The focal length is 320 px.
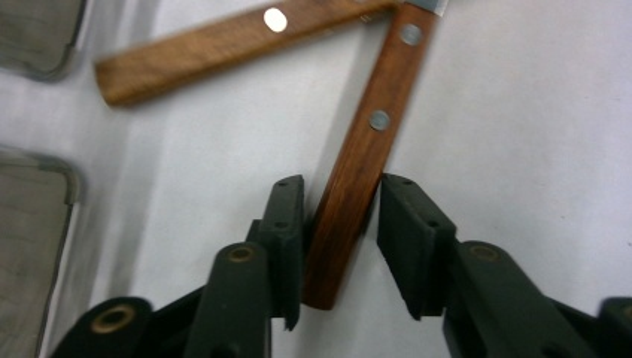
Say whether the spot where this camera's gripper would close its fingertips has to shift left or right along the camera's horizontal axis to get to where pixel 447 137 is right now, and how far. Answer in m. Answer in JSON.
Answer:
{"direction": "right", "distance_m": 0.035}

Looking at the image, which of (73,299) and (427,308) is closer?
(427,308)

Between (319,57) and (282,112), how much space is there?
0.023 m

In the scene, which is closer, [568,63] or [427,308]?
[427,308]

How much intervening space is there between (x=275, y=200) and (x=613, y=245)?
116 mm

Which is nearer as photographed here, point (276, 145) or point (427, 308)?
point (427, 308)

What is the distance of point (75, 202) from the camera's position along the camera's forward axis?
4.32 inches

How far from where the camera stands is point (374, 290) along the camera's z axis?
10.9cm

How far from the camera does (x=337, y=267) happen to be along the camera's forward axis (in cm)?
10.1

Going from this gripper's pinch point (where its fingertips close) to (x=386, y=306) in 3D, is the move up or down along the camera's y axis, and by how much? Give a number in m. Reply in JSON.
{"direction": "down", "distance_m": 0.036}

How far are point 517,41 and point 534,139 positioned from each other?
3.4 cm

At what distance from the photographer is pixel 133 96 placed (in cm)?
10.4

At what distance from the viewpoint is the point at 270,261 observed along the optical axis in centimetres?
6.9

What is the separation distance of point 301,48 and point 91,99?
0.075 metres

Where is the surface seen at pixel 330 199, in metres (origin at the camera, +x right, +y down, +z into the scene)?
(0.004, 0.006, 0.095)

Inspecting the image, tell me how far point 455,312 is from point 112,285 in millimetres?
108

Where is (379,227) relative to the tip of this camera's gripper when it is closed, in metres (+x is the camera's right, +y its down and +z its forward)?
(0.010, 0.008, -0.013)

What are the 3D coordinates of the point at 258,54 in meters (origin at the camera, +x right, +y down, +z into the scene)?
(-0.018, -0.040, 0.103)

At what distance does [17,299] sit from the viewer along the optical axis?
96mm

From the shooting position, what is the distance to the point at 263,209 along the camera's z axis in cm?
11.0

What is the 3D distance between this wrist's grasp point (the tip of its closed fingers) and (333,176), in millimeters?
14

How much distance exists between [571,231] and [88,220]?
6.51 inches

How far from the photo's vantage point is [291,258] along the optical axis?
0.228ft

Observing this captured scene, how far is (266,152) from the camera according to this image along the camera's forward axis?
0.364 ft

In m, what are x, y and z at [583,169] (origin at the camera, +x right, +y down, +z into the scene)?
(0.091, -0.003, 0.110)
